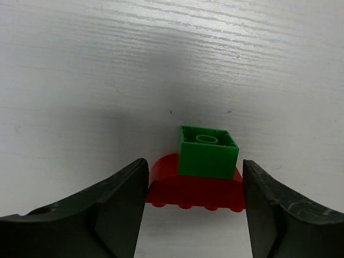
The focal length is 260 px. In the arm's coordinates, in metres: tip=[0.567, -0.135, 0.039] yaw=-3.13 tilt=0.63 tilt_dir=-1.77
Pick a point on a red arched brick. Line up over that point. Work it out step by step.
Red arched brick: pixel (196, 191)
Spot straight below the gripper: (195, 165)
Gap right in the image ≈ 0.000 m
Gap up in the image ≈ -0.011 m
Image right, in the arm's axes = (cos(yaw), sin(yaw)) = (cos(-3.13), sin(-3.13)) = (-1.000, -0.012)
Image up, in the arm's axes = (-sin(yaw), cos(yaw)) = (0.012, -1.000)
Move = gap right × image right + gap up × image up = 0.000 × (-1.000, -0.012) + (-0.011) × (0.012, -1.000) = (0.000, 0.011) m
New position = tip + move = (0.567, -0.135) + (0.000, 0.011) = (0.567, -0.124) m
Distance to move = √(0.000² + 0.011²) = 0.011 m
Lined up already (within 0.02 m)? 0.011 < 0.02, so yes
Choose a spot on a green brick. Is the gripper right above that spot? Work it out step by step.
Green brick: pixel (206, 150)
Spot straight below the gripper: (195, 165)
Gap right in the image ≈ 0.005 m
Gap up in the image ≈ 0.014 m
Image right, in the arm's axes = (cos(yaw), sin(yaw)) = (cos(-3.13), sin(-3.13)) = (-1.000, -0.012)
Image up, in the arm's axes = (-sin(yaw), cos(yaw)) = (0.012, -1.000)
Move = gap right × image right + gap up × image up = 0.005 × (-1.000, -0.012) + 0.014 × (0.012, -1.000) = (-0.005, -0.014) m
New position = tip + move = (0.567, -0.135) + (-0.005, -0.014) = (0.562, -0.149) m
Distance to move = √((-0.005)² + (-0.014)²) = 0.015 m
Lined up (within 0.02 m)? 0.015 < 0.02, so yes
